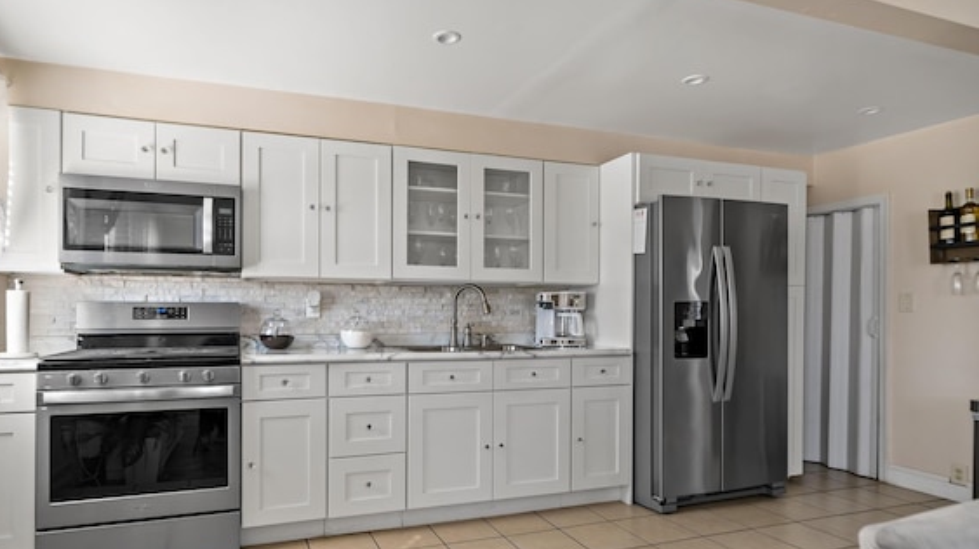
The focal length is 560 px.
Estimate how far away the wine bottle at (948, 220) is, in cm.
351.6
